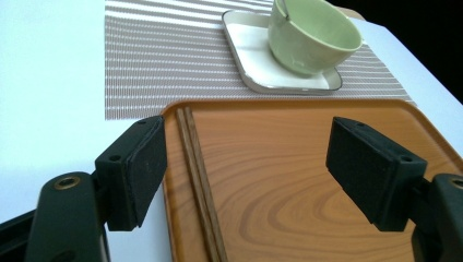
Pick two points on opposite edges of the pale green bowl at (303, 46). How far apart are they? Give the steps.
True size ≈ 11.6 cm
Edge pixels: (269, 37), (360, 37)
Apparent size = 360 - 269 = 91 px
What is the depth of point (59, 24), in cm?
23.7
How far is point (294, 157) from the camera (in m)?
0.233
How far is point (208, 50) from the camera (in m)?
0.296
